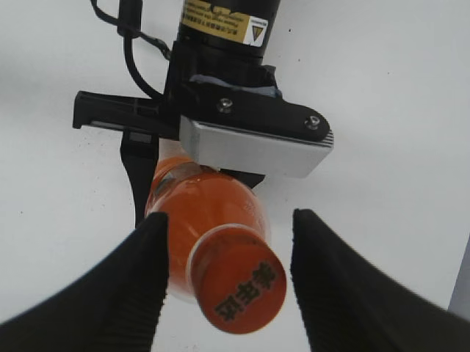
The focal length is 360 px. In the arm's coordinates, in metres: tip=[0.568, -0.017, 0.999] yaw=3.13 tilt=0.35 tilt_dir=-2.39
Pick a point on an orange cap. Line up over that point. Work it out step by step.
Orange cap: pixel (239, 287)
Going straight down, the gripper lands at: (233, 238)
Error right in the picture ~ -0.002 m
Error up in the picture ~ -0.010 m
Picture right, in the arm's axes = (cos(yaw), sin(yaw)) = (cos(3.13), sin(3.13)) = (-1.000, 0.012)
Picture up, in the arm's axes = (-sin(yaw), cos(yaw)) = (-0.012, -1.000)
Move = error right * picture right + error up * picture up = -0.002 * (-1.000, 0.012) + (-0.010) * (-0.012, -1.000) = (0.002, 0.010) m
Goal = tip + move = (0.568, -0.017) + (0.002, 0.010) = (0.570, -0.007) m
Distance to move = sqrt(0.002**2 + 0.010**2) = 0.010 m
Lined up already (within 0.02 m)? 0.010 < 0.02, so yes
